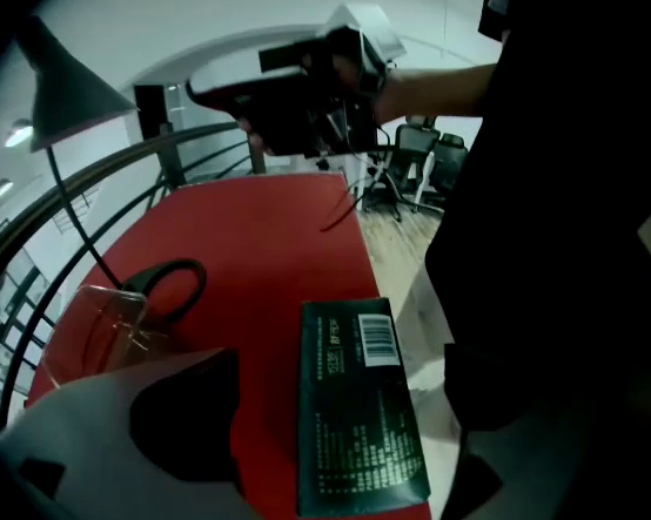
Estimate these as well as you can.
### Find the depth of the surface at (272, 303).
25.9 cm

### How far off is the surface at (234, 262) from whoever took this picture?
32.9 cm

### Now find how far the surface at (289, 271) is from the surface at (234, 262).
11.8 cm

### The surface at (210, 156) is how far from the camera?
117.9 cm

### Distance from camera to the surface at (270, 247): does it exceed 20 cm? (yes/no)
yes

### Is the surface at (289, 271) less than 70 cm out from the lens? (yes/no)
yes

